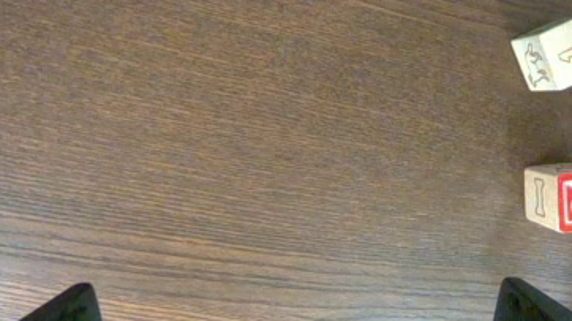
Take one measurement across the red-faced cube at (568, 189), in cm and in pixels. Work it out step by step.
Real span ≈ 3.4 cm
Endpoints: (568, 165), (568, 231)
Apparent span = 231 - 165 = 66 px
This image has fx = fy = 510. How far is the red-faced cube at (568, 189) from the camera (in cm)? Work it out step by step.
Depth = focal length * real span / apparent span = 510 * 3.4 / 66 = 26.3 cm
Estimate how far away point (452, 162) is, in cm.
28.3
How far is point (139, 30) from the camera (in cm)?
26.1
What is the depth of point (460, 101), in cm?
28.2
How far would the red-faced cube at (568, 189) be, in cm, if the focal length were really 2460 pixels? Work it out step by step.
Depth = focal length * real span / apparent span = 2460 * 3.4 / 66 = 126.7 cm
